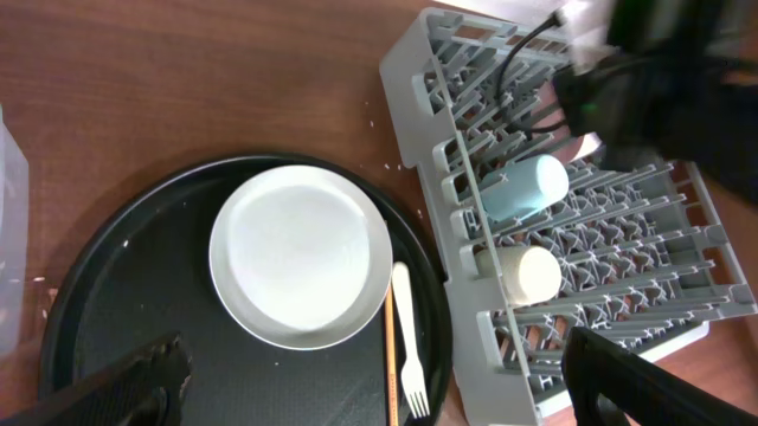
How close are the fingertips to the light blue cup, distance-wise? Reply in plain English.

Measured from the fingertips, the light blue cup is 39.7 cm away.

